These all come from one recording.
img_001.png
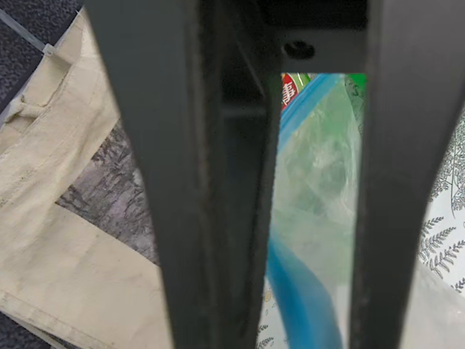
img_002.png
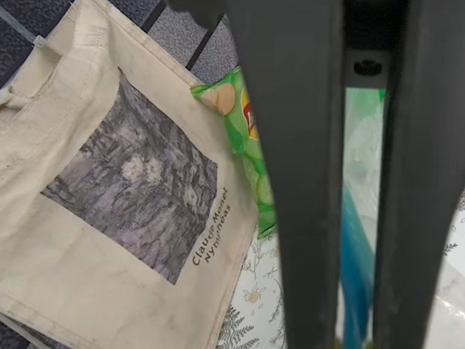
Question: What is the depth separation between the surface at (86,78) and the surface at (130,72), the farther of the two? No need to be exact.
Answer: 9 cm

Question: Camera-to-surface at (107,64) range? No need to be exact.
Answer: 44 cm

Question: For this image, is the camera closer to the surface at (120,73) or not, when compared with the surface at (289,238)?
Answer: No

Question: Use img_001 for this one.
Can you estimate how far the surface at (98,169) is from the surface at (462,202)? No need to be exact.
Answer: 35 cm

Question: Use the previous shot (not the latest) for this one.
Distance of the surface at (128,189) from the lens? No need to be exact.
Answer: 42 cm

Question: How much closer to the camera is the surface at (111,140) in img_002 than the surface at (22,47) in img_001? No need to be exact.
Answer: 20 cm

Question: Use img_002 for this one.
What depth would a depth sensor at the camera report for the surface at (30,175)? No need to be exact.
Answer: 38 cm

